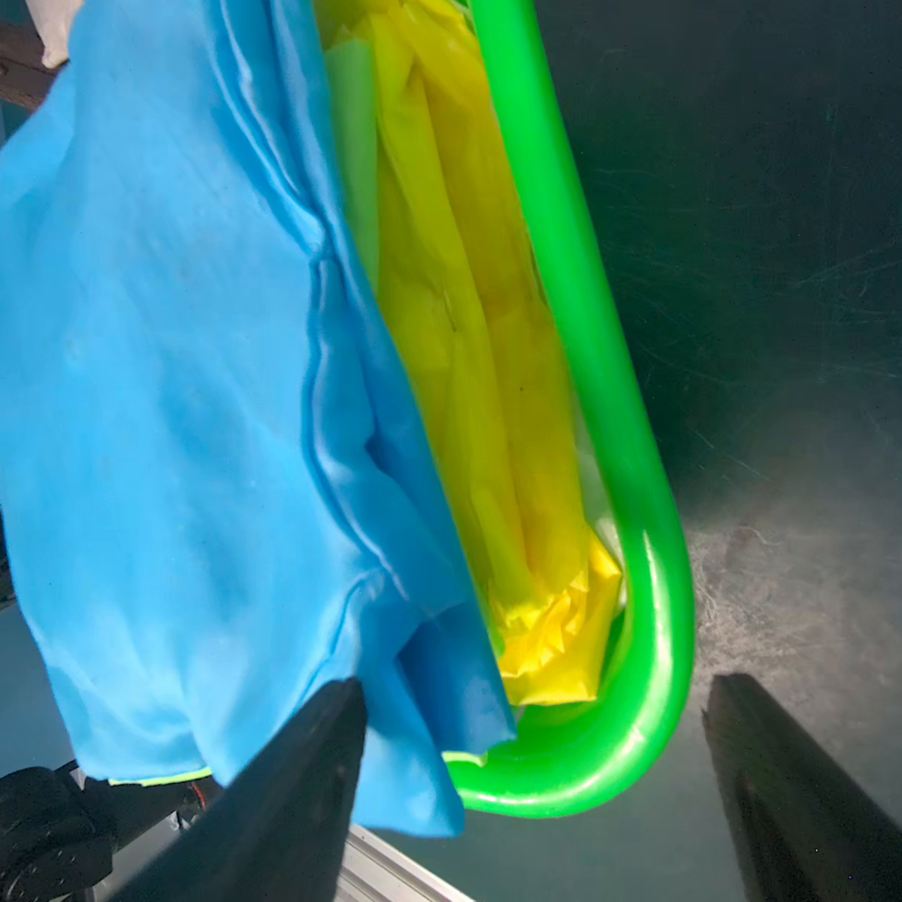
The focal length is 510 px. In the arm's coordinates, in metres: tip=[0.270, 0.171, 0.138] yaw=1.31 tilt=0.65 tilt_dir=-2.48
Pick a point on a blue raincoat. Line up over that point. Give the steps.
Blue raincoat: at (154, 392)
Going straight down, the gripper lands at: (604, 639)
Gap right in the picture: about -0.100 m
Gap up in the picture: about 0.058 m
Picture right, in the arm's axes = (cos(yaw), sin(yaw)) = (cos(1.31), sin(1.31)) = (0.258, 0.966)
Picture up, in the arm's axes = (-sin(yaw), cos(yaw)) = (-0.966, 0.258)
Move = gap right * picture right + gap up * picture up = -0.100 * (0.258, 0.966) + 0.058 * (-0.966, 0.258) = (-0.082, -0.082) m
Goal = tip + move = (0.270, 0.171) + (-0.082, -0.082) = (0.188, 0.089) m
Length of the move = sqrt((-0.082)^2 + (-0.082)^2) = 0.116 m
Lined up to begin with (within 0.02 m)? 0.116 >= 0.02, so no
